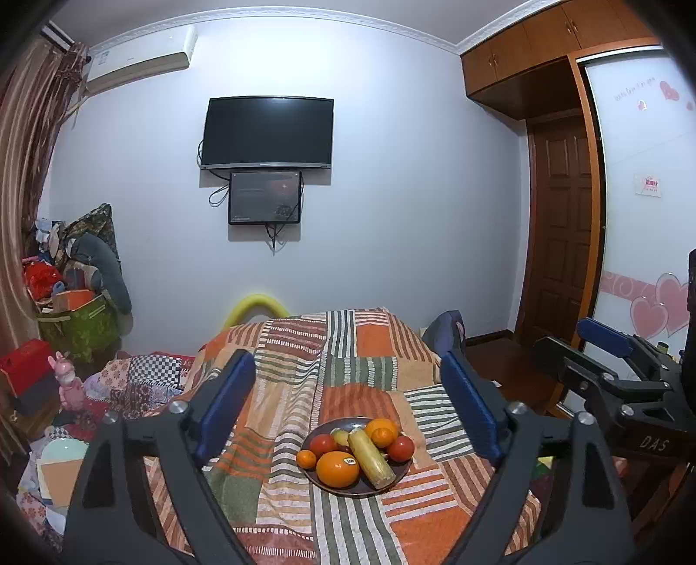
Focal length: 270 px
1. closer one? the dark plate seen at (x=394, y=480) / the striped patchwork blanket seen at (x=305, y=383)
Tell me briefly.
Looks like the dark plate.
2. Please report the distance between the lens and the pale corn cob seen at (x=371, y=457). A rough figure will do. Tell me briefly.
About 0.3m from the camera.
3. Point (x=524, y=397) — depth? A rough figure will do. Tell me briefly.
Maybe 1.3m.
